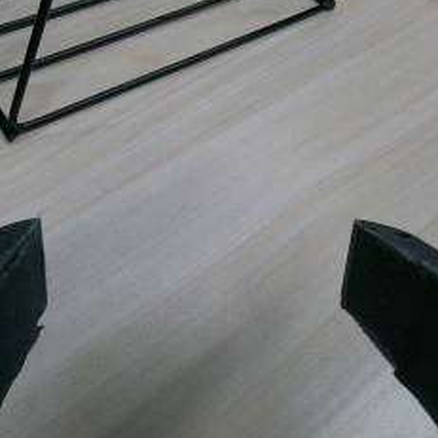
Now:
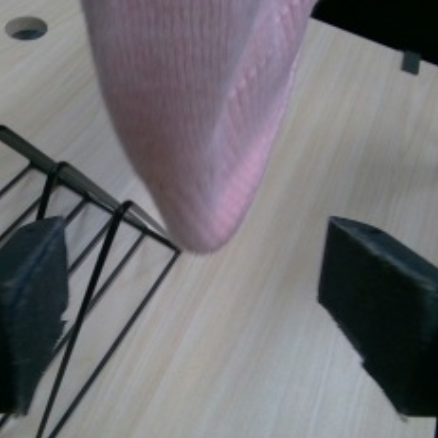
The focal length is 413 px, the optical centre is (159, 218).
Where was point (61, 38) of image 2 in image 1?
out of view
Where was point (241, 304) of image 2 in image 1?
[406, 87]
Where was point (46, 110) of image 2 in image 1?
out of view
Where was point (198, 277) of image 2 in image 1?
[346, 39]
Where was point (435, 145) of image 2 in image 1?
out of view
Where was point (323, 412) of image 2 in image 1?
out of view
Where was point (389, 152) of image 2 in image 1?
out of view
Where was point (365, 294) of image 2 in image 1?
on the gripper
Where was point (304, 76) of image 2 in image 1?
out of view
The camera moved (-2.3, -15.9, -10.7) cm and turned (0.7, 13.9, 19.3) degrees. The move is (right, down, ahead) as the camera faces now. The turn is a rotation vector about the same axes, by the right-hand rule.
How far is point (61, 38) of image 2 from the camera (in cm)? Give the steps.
Match in image 1: out of view, so can't triangulate
Estimated depth ≈ 48.9 cm
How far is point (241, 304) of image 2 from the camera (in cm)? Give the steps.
Match in image 1: (406, 87)
Lens distortion: small
With the camera's turn undone = (406, 87) rotated by (-0.7, -13.9, -19.3) degrees = (237, 53)
Parallax in y = 53 − 304 = -251 px
Pixels from centre = 53 − 218 = -165 px
Depth = (focal length × move down − pixels from centre × move ahead) ÷ parallax = (413 × (-15.9) − (-165) × (-10.7)) ÷ (-251) = (-6566.7 − 1765.5) ÷ (-251) = -8332.2 ÷ (-251) = 33.2 cm
